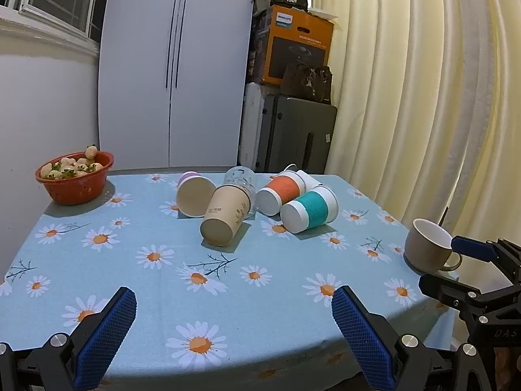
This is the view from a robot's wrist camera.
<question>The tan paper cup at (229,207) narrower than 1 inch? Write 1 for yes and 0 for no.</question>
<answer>0</answer>
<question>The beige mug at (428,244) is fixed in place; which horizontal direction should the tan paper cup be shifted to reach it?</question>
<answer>right</answer>
